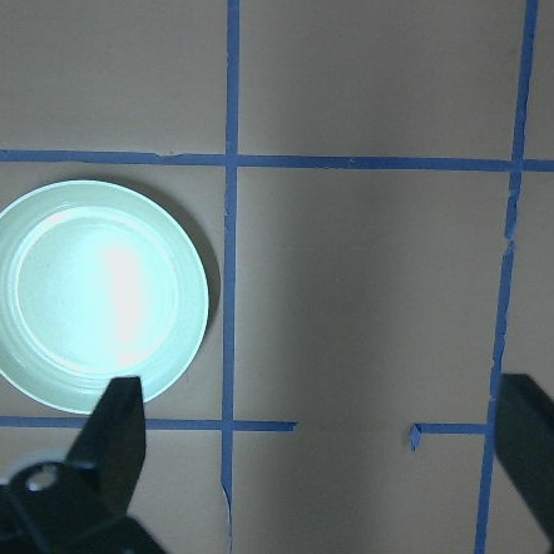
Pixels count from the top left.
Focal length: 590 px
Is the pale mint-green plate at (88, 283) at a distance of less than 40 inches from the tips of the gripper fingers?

Yes

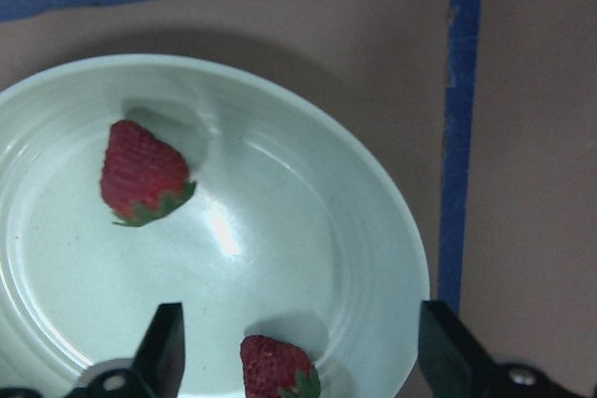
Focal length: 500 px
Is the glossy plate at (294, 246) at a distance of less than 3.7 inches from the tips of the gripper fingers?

Yes

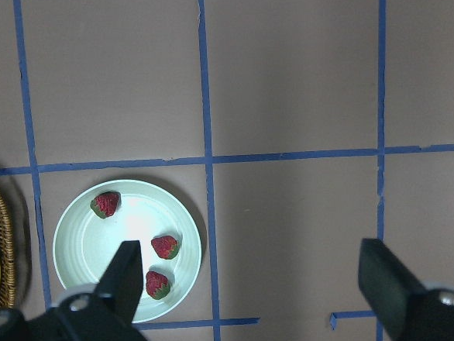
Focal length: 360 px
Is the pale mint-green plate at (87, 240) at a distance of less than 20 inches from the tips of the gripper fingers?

Yes

